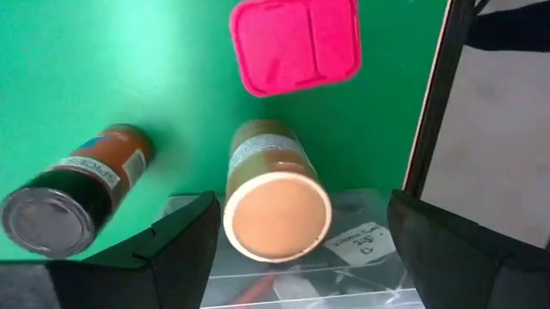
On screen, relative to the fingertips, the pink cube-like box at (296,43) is higher.
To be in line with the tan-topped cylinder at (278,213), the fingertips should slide 1 centimeter to the left.
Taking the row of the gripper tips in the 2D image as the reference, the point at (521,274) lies below it.
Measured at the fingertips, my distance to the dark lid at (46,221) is 13 centimeters.
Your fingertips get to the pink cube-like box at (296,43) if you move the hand 0 centimeters to the left, 6 centimeters up and 5 centimeters forward.
